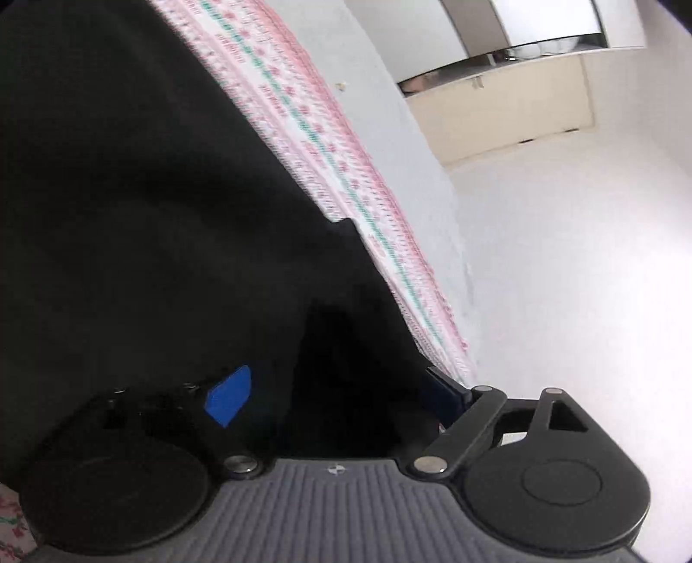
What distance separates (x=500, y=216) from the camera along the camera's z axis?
204.8cm

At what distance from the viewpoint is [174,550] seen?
36 mm

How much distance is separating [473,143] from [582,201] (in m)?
1.070

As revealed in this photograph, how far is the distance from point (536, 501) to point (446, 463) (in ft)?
0.075

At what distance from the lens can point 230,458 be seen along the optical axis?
0.063 m

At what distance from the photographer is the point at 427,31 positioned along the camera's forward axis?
1.356 meters

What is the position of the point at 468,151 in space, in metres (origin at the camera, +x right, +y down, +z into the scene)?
(1.101, -1.290, 2.442)

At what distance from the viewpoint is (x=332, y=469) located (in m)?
0.062

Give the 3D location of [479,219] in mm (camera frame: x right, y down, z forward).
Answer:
(992, -585, 2134)

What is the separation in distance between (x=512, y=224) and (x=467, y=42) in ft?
4.096

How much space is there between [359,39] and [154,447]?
106.4 cm

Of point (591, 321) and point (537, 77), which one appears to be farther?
point (537, 77)

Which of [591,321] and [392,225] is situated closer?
[392,225]

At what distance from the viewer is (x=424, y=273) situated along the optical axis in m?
0.605

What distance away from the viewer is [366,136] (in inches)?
19.69

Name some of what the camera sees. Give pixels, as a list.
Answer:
- bed (389, 130)

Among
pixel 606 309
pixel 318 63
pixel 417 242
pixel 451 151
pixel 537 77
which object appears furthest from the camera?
pixel 451 151

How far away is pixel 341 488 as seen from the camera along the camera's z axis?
0.184ft
